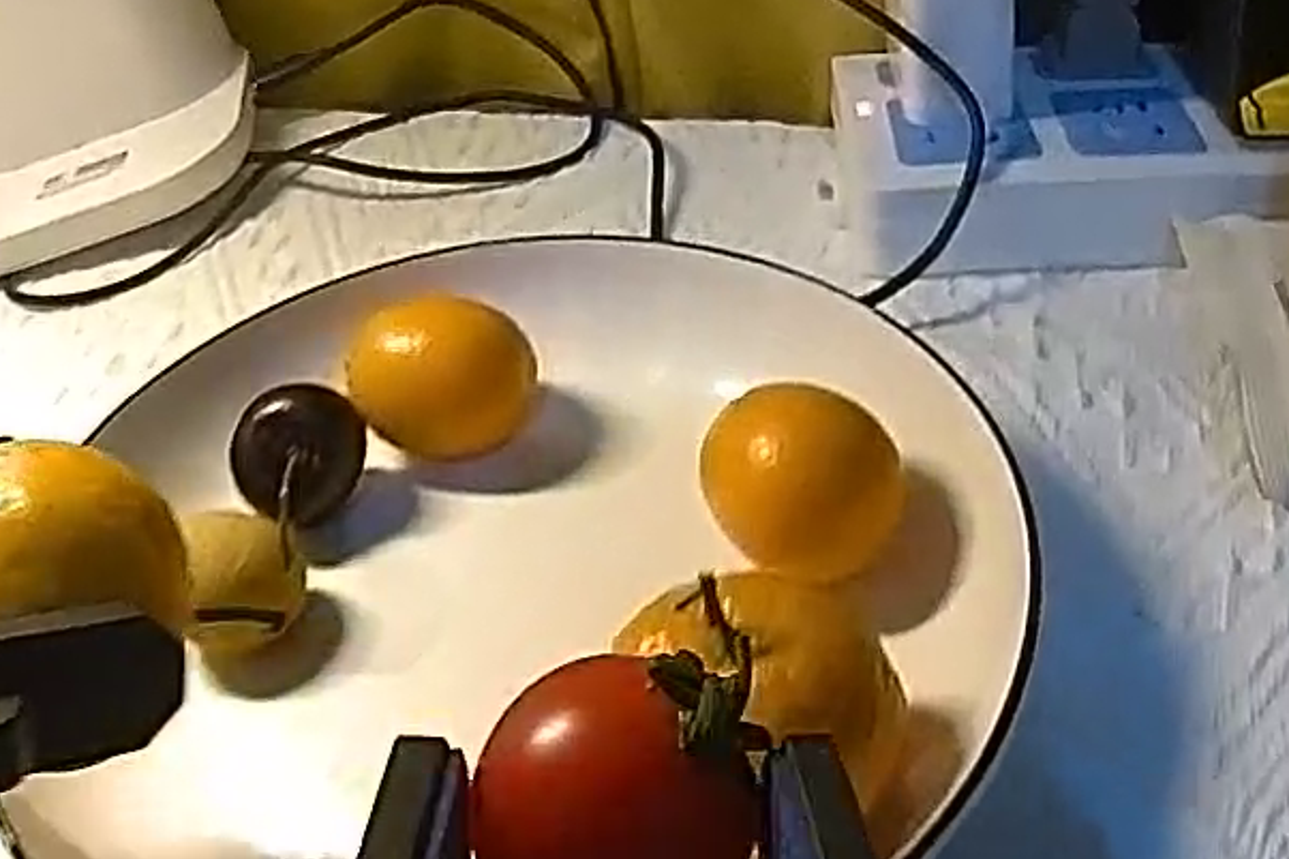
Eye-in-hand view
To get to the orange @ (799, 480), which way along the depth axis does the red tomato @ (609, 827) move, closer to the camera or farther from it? Farther
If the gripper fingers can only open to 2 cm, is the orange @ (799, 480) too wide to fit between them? Yes
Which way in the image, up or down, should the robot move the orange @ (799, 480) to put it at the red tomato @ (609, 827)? Down
